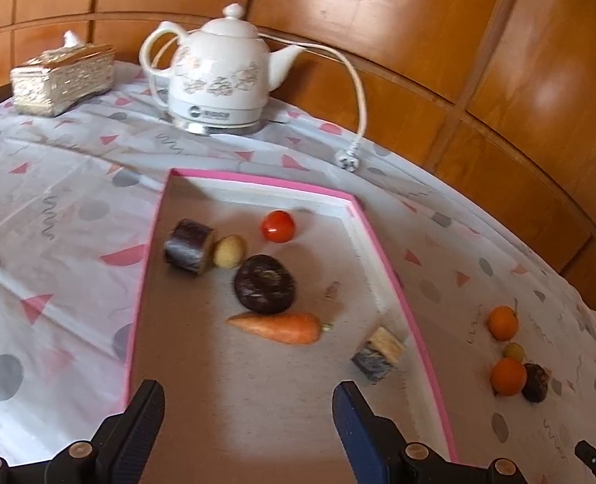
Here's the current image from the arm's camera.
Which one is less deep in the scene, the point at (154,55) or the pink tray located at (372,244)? pink tray located at (372,244)
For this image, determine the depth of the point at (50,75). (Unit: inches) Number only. 13
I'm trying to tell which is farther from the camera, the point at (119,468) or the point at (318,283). point at (318,283)
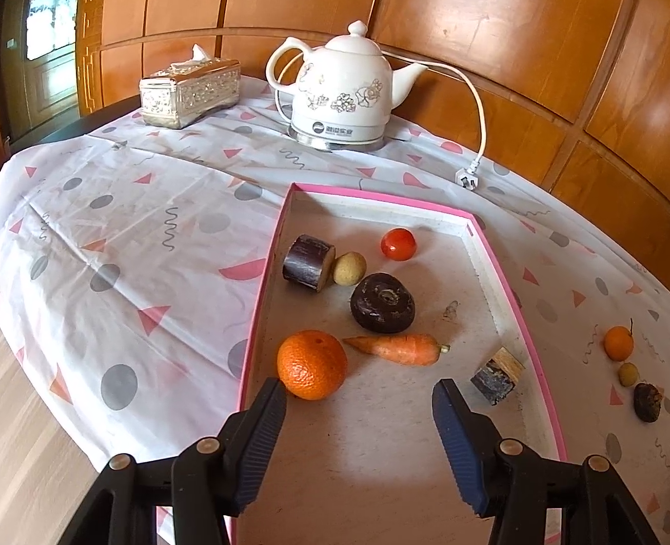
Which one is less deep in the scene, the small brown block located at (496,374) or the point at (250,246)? small brown block located at (496,374)
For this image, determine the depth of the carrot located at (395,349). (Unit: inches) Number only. 7
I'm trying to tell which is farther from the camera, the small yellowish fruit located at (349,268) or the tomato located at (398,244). tomato
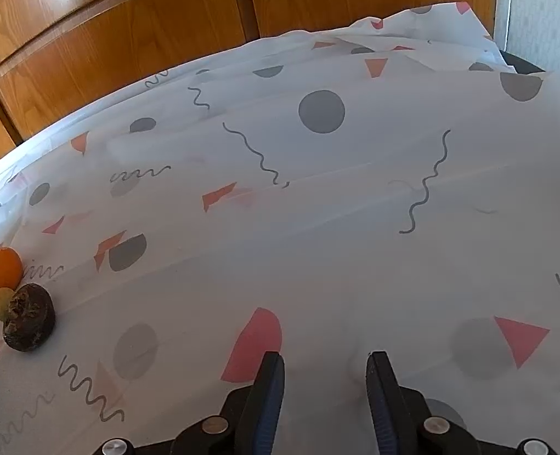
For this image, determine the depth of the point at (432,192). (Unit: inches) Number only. 7
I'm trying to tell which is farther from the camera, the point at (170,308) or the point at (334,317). point at (170,308)
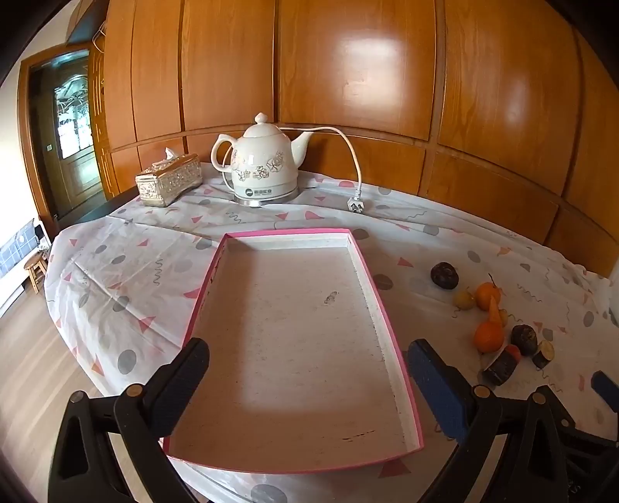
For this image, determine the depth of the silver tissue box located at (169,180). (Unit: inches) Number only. 20
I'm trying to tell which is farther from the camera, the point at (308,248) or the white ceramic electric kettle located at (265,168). white ceramic electric kettle located at (265,168)
